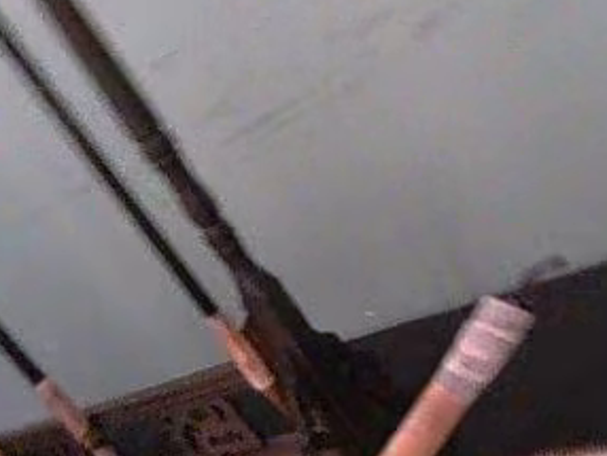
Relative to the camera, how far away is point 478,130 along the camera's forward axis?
0.46 meters

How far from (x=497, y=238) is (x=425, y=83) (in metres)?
0.10

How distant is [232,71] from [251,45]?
0.02m

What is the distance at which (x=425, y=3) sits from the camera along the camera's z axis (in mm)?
432

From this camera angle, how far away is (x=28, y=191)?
0.63m

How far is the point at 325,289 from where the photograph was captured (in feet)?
1.87

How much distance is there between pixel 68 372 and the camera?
736 millimetres

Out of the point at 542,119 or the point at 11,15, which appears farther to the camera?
the point at 11,15

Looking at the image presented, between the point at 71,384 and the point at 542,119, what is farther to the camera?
the point at 71,384

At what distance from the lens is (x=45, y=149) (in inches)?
23.44

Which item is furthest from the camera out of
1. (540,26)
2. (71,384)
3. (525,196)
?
(71,384)

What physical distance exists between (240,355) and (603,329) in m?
0.19

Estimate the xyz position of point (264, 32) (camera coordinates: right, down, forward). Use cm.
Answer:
(-2.1, -10.9, 47.8)

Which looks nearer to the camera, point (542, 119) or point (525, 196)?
point (542, 119)

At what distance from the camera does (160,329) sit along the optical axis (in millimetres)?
659

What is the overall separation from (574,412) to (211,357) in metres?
0.34

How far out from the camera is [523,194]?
47.1 cm

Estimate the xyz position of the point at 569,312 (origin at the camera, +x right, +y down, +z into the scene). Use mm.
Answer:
(146, 47, 446)

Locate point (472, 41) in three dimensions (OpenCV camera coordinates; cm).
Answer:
(8.8, -9.7, 43.3)

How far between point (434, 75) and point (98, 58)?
0.677 ft

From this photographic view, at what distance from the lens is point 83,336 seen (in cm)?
70.0

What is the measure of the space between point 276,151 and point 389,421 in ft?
0.68

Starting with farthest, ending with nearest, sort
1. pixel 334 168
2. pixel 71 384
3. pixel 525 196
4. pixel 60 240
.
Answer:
pixel 71 384 → pixel 60 240 → pixel 334 168 → pixel 525 196
